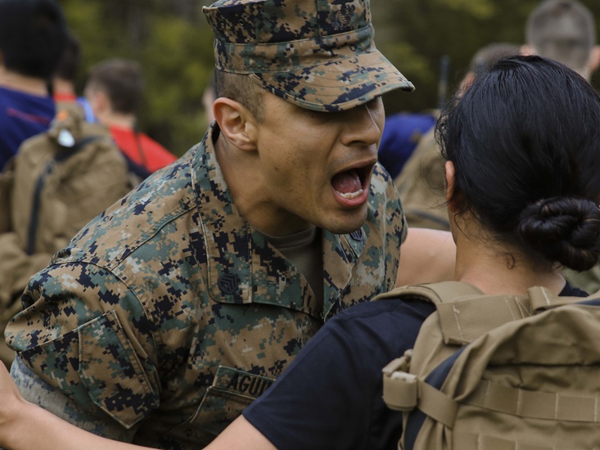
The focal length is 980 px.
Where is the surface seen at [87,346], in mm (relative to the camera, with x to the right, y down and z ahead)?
(-479, 274, 2227)

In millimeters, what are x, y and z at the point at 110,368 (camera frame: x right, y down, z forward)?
(-429, 326, 2240)

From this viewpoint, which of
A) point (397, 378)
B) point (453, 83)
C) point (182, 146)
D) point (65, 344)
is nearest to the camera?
point (397, 378)

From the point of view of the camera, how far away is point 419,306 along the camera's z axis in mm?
1935

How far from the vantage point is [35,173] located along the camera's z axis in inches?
166

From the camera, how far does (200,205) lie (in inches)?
97.4

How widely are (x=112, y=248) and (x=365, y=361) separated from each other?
29.9 inches

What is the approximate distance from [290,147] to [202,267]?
36cm

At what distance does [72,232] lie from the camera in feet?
14.0

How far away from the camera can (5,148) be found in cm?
482

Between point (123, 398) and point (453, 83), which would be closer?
point (123, 398)

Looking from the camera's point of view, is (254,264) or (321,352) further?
(254,264)

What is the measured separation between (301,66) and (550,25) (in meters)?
3.34

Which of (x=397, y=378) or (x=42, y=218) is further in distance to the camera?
(x=42, y=218)

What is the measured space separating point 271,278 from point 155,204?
1.12ft

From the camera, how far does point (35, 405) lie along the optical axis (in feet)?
7.10

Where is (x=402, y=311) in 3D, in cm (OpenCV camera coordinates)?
(20, 17, 193)

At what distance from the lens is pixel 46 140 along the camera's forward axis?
4.31m

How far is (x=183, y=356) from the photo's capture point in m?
2.36

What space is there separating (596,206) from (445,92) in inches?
119

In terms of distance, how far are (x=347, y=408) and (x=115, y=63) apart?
5.01m

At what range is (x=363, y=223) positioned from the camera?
2.51 m

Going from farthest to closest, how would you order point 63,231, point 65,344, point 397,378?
point 63,231, point 65,344, point 397,378
